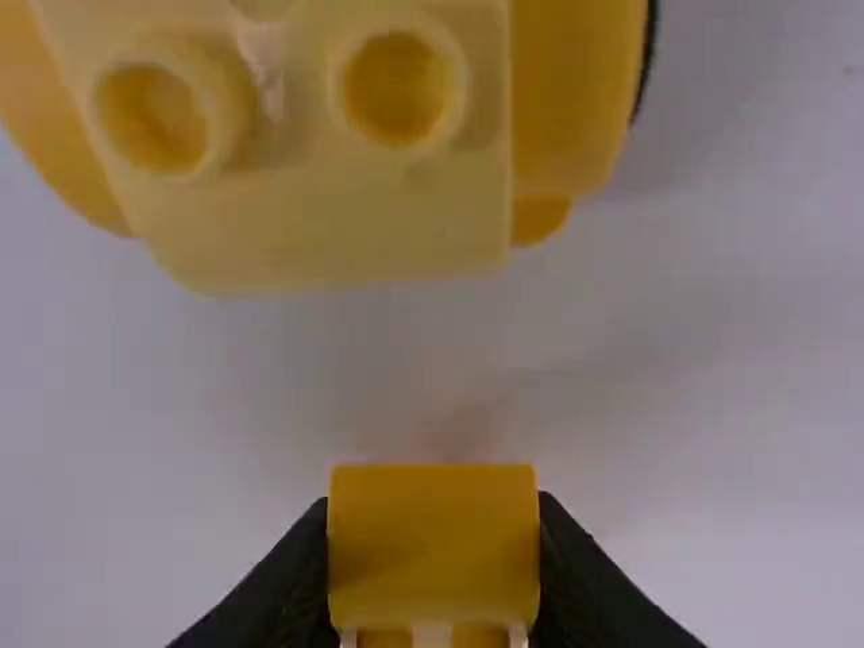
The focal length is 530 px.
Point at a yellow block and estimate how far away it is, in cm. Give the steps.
Position in the image: (434, 520)
Endpoints: (328, 556), (539, 556)
Apparent size = 539 - 328 = 211 px
Actual size ≈ 3.1 cm
Depth = focal length * actual size / apparent size = 530 * 3.1 / 211 = 7.8 cm
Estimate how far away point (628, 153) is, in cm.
7.7
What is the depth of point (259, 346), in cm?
9.8
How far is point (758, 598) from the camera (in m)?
0.155
